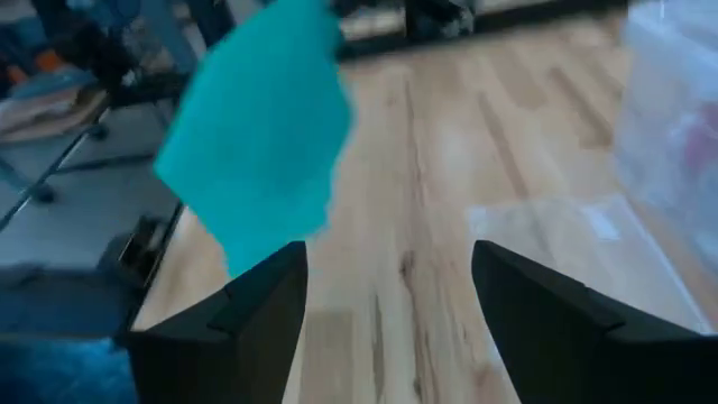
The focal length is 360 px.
Which one's nearer, point column 420, row 382 or point column 107, row 166? point column 420, row 382
So how far away from us is point column 252, row 210 in this picture? No need to be exact. ~0.18 metres
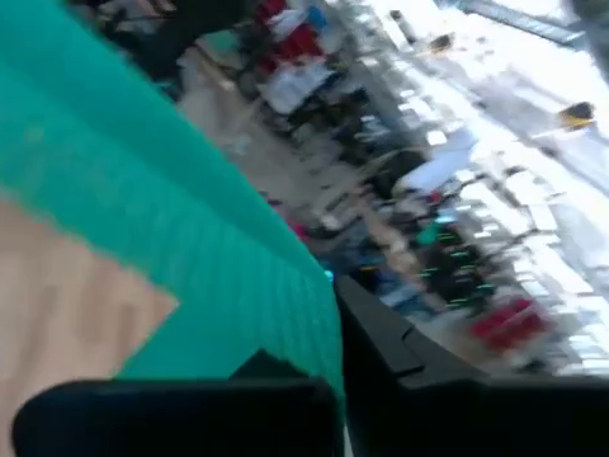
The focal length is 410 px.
Which one's nearer, point column 407, row 254 or point column 487, row 98? point column 407, row 254
So how far away from us is point column 391, row 60 in this picture? No need to be exact. ~4.44 metres
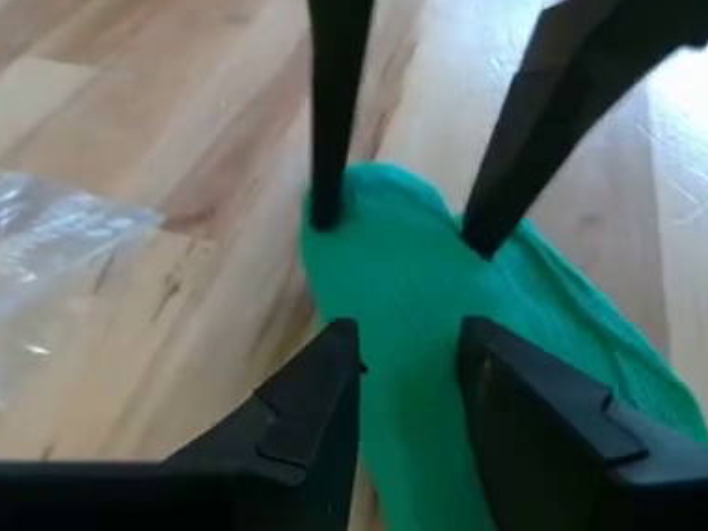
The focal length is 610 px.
Which one's nearer, point column 107, row 448 or point column 114, row 6? point column 107, row 448
So how far away from us is point column 462, row 174 in this picture? No need to be exact. ~0.21 metres
